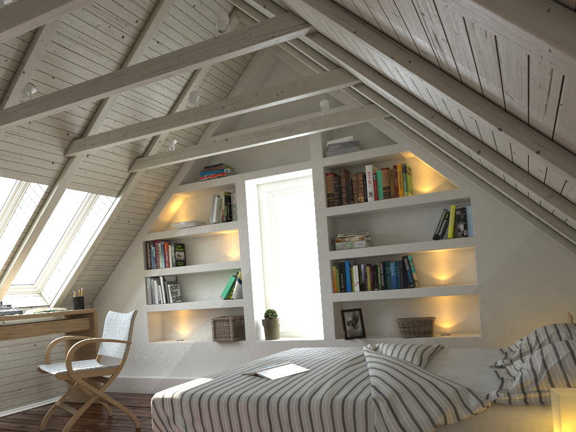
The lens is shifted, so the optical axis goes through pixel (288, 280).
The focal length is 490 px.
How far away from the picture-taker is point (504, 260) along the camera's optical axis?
10.6 ft

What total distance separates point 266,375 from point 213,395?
0.31m

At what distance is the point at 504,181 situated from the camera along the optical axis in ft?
7.34

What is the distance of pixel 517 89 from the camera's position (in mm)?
938

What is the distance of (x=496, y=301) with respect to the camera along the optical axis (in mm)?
3256

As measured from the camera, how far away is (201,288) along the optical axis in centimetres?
453

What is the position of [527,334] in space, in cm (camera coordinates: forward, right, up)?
(318, 154, -35)

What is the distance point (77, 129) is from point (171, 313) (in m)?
1.93

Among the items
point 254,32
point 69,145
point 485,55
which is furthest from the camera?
point 69,145

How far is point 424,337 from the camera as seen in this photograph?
3.49m

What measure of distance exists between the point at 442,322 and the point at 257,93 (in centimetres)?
206

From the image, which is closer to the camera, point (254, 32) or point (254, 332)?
point (254, 32)

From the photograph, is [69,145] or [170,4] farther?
[69,145]

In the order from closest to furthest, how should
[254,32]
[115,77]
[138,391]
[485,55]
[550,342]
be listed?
[485,55]
[254,32]
[550,342]
[115,77]
[138,391]

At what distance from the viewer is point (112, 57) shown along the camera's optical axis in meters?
3.13

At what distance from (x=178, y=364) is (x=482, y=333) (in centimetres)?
256

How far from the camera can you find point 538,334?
2301 mm

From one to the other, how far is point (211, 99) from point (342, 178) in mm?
1279

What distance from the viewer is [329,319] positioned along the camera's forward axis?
377 centimetres

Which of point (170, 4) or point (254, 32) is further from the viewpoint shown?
point (170, 4)

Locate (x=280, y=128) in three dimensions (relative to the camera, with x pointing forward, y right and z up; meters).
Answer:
(3.33, -0.05, 1.02)

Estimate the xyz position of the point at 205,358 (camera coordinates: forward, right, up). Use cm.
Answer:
(428, -72, -67)

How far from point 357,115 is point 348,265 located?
3.68 feet
